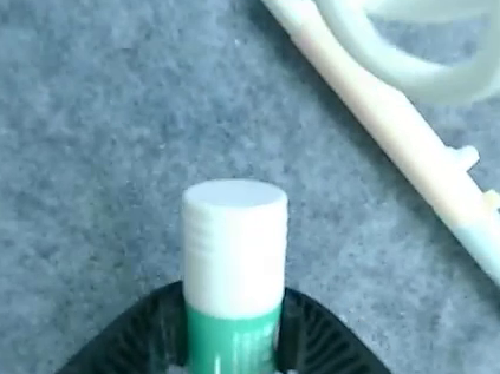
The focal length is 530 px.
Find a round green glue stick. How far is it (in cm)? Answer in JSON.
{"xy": [234, 228], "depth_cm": 10.3}
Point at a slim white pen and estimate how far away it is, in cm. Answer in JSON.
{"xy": [422, 169], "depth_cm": 13.1}
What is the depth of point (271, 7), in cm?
12.5
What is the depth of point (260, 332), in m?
0.11
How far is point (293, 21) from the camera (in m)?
0.12
